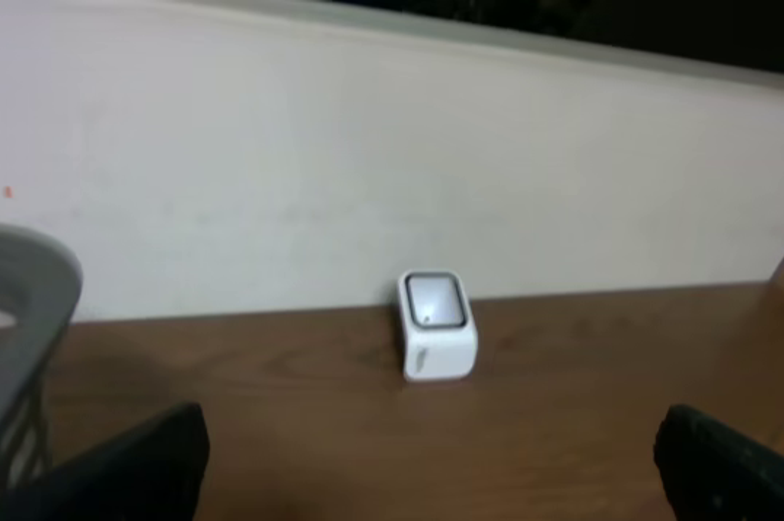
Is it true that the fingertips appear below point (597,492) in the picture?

no

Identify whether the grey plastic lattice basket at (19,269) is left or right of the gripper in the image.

left

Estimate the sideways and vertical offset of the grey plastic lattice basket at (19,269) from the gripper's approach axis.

19.2cm left, then 2.8cm down

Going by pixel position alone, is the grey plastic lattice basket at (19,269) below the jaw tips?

no

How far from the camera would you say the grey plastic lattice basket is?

approx. 22.0cm

